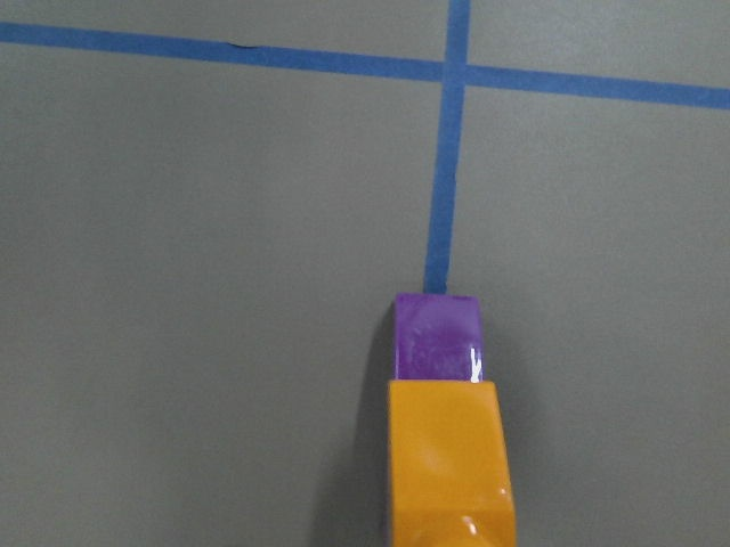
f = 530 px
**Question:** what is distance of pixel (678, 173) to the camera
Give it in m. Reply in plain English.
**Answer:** 0.226m.

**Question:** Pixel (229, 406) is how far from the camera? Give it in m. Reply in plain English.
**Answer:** Pixel (229, 406) sits about 0.212m away.

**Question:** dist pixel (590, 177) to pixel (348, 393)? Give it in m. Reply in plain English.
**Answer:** roughly 0.137m

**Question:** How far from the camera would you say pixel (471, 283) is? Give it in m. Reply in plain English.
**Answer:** Its depth is about 0.219m.

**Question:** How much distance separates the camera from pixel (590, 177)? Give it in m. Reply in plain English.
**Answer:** I'd say 0.226m.

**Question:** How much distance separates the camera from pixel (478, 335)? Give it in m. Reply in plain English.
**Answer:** Its depth is about 0.189m.

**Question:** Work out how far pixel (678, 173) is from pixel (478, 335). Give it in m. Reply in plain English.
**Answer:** Best guess: 0.120m.

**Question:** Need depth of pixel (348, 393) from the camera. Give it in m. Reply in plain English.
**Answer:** About 0.212m from the camera.

